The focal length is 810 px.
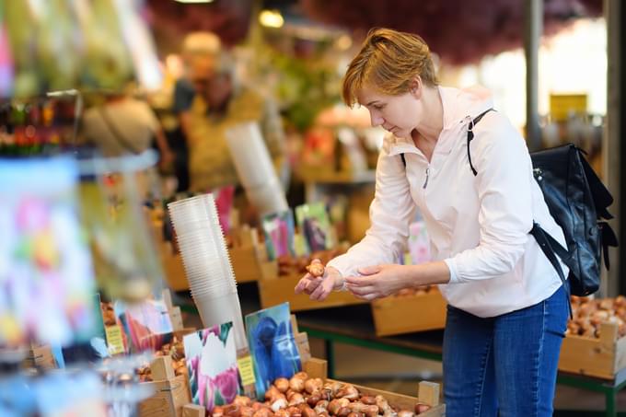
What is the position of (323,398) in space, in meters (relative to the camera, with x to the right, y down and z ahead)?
(0.03, 0.48, 2.05)

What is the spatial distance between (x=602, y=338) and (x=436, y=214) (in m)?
0.96

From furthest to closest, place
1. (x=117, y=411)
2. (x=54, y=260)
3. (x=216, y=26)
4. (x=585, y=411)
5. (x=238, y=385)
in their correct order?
1. (x=216, y=26)
2. (x=585, y=411)
3. (x=238, y=385)
4. (x=54, y=260)
5. (x=117, y=411)

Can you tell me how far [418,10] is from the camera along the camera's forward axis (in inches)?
201

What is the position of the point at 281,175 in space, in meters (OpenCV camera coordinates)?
(-0.19, -0.20, 4.92)

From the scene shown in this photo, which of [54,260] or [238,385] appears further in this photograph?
[238,385]

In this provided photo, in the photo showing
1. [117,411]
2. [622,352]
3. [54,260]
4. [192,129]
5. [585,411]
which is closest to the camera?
[117,411]

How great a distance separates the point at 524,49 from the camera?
4094 millimetres

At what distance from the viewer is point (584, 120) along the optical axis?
13.8 ft

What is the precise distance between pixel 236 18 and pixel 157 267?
4.36m

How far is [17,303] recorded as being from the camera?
1450 mm

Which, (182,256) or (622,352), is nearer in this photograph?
(182,256)

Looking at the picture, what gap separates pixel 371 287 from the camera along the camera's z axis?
6.10 ft

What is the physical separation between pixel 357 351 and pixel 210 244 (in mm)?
2903

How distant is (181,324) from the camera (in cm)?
244

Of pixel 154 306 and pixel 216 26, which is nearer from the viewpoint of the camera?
pixel 154 306

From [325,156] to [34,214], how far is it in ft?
18.5

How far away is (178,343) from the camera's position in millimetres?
2295

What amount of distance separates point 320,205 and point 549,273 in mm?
1805

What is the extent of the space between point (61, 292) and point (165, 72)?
5.84m

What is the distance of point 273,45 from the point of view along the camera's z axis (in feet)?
24.2

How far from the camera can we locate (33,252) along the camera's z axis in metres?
1.55

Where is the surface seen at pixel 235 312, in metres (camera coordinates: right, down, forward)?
(-0.20, 0.27, 2.14)
